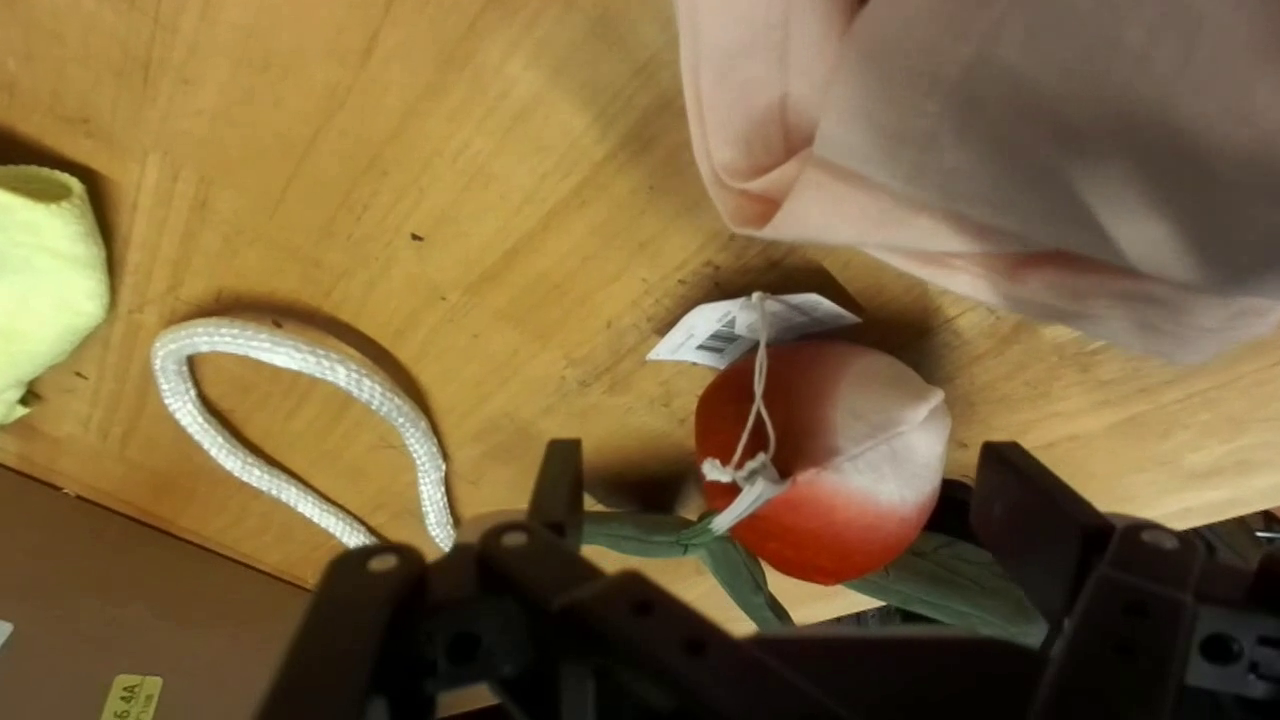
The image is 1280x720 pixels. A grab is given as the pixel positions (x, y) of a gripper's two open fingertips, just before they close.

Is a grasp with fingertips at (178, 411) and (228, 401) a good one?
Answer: Yes

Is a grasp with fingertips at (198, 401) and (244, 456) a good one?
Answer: No

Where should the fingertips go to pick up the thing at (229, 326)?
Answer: [[138, 301], [224, 375]]

